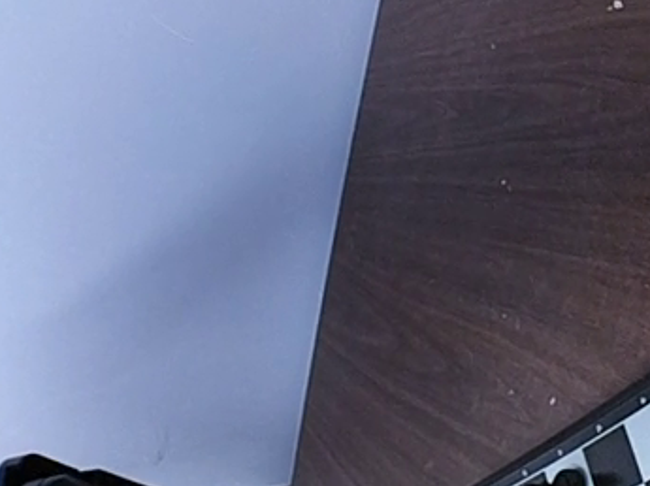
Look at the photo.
The spot at (x=19, y=51) is more remote from the camera than the spot at (x=458, y=108) by 0.10 metres.
The z-distance from the camera to the spot at (x=262, y=262) is 0.70 metres.
A straight line from the spot at (x=115, y=19) to the spot at (x=217, y=232) would be 0.25 metres long.
The spot at (x=262, y=262) and the spot at (x=19, y=51) are 0.35 metres apart.
